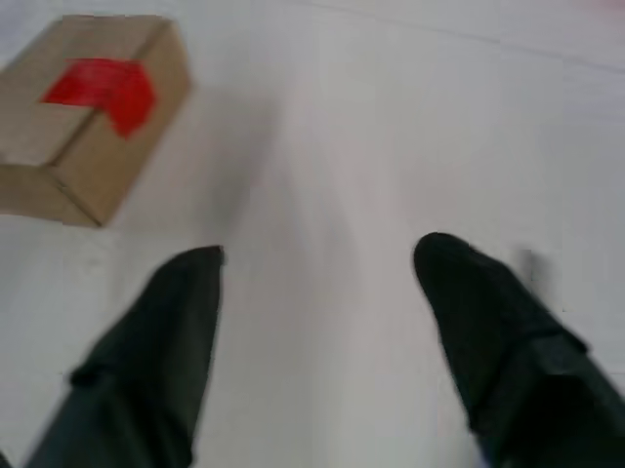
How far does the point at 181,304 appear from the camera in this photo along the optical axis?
2.68 inches

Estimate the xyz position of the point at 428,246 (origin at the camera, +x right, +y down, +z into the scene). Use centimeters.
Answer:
(3.0, 0.5, 9.5)

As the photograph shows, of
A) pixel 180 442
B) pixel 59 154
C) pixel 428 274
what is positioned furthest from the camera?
pixel 59 154

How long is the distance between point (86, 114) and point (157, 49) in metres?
0.08

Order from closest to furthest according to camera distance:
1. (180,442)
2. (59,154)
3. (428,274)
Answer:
(180,442) < (428,274) < (59,154)

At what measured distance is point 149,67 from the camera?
0.873ft

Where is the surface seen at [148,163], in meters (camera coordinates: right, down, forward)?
(-0.116, -0.046, 0.287)

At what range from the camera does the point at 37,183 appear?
0.22 m

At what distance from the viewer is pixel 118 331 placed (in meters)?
0.06

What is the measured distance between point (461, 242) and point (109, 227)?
244mm

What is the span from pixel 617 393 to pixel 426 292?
0.04 meters

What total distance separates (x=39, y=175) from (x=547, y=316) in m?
0.25

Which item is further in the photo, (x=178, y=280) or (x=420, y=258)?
(x=420, y=258)

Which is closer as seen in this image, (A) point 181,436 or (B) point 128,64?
(A) point 181,436

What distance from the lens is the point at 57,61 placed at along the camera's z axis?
26.3cm

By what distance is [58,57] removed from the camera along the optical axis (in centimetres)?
26.6

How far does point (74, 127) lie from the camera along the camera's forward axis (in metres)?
0.22

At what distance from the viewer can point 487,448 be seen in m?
0.07

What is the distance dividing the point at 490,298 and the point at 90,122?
0.24 metres

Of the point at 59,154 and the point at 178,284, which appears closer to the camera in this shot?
the point at 178,284

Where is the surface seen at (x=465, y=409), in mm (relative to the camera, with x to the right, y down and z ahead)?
(32, 37, 75)

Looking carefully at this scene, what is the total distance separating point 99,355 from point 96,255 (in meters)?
0.22

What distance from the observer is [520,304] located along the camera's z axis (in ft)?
0.22
